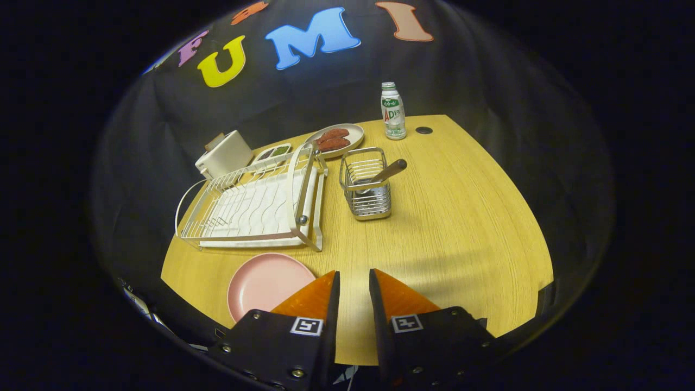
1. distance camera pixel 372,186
25.2 centimetres.
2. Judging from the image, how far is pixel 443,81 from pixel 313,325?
It's about 80.9 centimetres.
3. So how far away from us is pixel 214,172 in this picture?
It's 47.5 centimetres away.
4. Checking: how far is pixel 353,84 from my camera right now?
51.4 centimetres from the camera.
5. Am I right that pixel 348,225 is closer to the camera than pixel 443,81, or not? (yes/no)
yes
